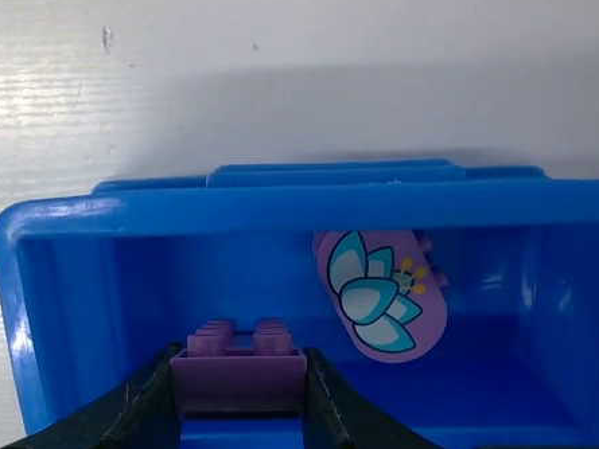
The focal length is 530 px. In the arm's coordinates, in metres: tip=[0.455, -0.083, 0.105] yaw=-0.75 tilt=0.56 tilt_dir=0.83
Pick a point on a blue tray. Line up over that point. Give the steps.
Blue tray: at (556, 351)
Where the gripper would land: (242, 357)
Gap right in the picture ≈ 0.119 m
Gap up in the picture ≈ -0.022 m
Picture right, in the arm's axes = (cos(yaw), sin(yaw)) = (cos(-0.75), sin(-0.75)) = (0.732, -0.682)
Picture up, in the arm's axes = (-sin(yaw), cos(yaw)) = (0.682, 0.732)
Move = gap right * picture right + gap up * picture up = 0.119 * (0.732, -0.682) + (-0.022) * (0.682, 0.732) = (0.072, -0.097) m
Goal = tip + move = (0.455, -0.083) + (0.072, -0.097) = (0.527, -0.180) m
Length of the move = sqrt(0.072^2 + (-0.097)^2) = 0.121 m
Lined up before moving (within 0.02 m)? 0.121 >= 0.02, so no
